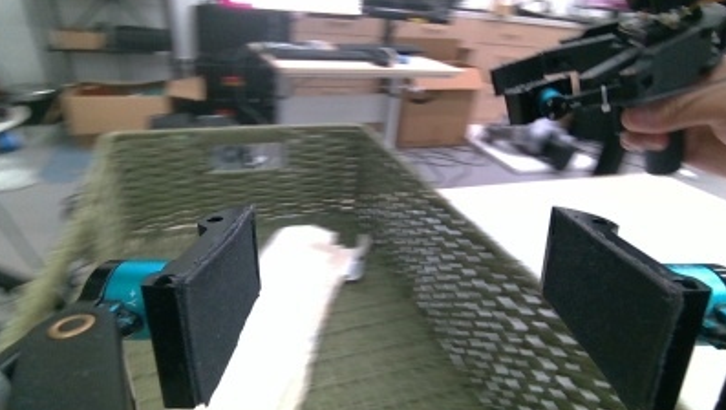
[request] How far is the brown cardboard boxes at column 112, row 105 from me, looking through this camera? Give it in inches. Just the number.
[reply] 86.0
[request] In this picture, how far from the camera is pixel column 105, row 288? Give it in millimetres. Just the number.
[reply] 76
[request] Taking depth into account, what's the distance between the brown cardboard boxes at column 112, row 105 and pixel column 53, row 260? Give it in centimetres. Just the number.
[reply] 238.7
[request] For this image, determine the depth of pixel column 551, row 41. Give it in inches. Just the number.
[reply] 116.9
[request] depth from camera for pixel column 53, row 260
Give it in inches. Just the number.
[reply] 8.4
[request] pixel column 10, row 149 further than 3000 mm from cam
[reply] No
